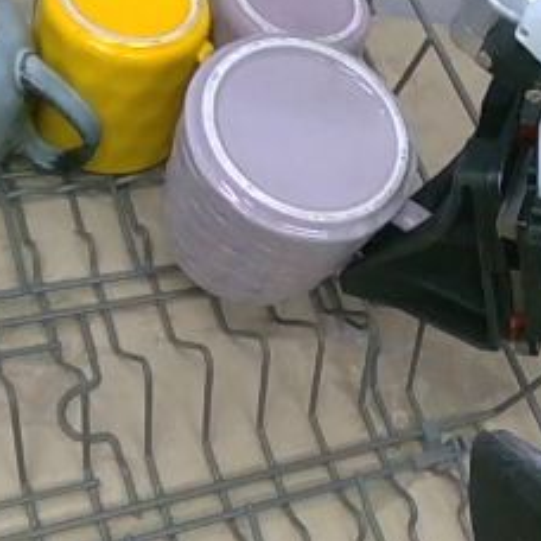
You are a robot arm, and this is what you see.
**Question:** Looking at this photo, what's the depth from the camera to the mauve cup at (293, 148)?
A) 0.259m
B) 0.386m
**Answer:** B

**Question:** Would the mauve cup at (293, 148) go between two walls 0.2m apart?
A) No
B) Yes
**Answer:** B

